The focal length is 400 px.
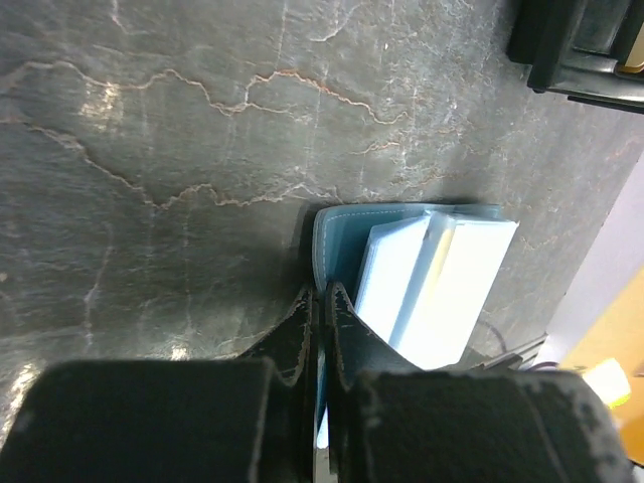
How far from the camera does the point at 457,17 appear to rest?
14.7 cm

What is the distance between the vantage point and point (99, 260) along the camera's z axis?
91 mm

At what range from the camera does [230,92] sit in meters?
0.097

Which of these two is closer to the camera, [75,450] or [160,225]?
[75,450]

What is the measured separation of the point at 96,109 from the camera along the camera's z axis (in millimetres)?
78

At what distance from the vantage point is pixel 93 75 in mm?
76

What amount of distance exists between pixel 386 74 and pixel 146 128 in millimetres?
82

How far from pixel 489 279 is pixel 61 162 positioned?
213 millimetres

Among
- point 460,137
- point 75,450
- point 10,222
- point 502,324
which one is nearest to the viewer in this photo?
point 75,450

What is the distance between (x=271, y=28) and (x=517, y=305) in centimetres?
43.2

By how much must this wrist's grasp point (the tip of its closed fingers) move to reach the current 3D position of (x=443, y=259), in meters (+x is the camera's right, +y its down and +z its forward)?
(0.059, -0.011, 0.046)

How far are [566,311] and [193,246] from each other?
0.769m

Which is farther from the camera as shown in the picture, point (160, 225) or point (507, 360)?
point (507, 360)

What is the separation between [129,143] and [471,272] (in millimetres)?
183

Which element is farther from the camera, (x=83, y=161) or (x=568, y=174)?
(x=568, y=174)

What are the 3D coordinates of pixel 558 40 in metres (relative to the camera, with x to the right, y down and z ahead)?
(0.087, -0.076, 0.147)

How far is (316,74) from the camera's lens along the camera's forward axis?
113 millimetres

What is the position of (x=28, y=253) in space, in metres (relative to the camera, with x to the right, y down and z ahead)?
(-0.062, 0.002, 0.080)

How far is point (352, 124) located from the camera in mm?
132

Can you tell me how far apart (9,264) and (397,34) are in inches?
4.90

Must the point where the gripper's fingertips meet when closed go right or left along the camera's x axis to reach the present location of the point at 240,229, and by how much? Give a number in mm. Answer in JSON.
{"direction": "left", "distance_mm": 24}

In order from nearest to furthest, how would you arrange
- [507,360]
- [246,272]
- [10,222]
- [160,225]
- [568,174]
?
[10,222] < [160,225] < [246,272] < [568,174] < [507,360]

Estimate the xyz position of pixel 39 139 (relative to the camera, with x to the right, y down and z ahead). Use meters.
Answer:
(-0.055, -0.020, 0.074)

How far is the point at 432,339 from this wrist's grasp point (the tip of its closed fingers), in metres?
0.100

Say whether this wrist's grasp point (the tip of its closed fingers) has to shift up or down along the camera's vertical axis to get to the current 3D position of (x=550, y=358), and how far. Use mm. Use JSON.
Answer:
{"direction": "down", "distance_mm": 195}

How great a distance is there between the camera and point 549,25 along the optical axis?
0.490ft

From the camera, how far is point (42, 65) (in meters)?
0.070
